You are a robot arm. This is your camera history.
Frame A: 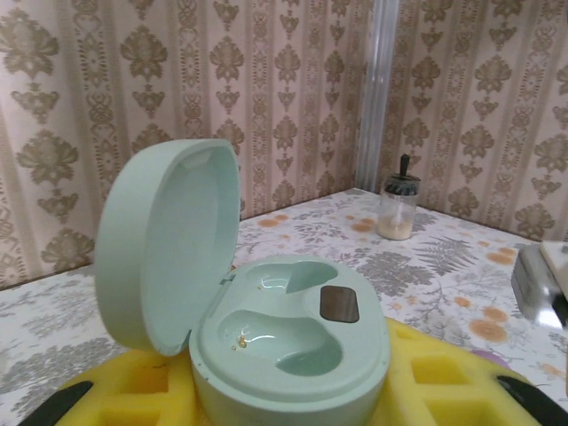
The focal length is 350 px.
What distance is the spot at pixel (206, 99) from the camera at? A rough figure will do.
about 23 in
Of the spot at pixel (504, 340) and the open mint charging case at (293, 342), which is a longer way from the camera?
the spot at pixel (504, 340)
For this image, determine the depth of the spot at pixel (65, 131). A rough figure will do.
about 18 in
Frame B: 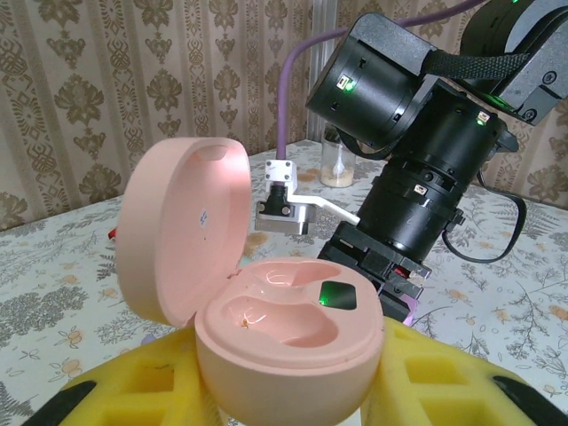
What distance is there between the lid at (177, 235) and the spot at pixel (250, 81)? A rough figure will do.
about 29 in
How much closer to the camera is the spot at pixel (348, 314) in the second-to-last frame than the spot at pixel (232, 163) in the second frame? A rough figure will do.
1 in
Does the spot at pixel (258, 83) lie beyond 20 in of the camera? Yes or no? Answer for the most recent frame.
yes
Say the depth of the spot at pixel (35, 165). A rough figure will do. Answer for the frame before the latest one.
about 17 in
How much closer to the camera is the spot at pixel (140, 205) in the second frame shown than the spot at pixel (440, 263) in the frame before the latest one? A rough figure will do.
20 in
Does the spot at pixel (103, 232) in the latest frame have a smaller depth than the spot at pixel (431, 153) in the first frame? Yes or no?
yes
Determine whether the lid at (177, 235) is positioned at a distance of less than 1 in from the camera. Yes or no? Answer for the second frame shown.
no
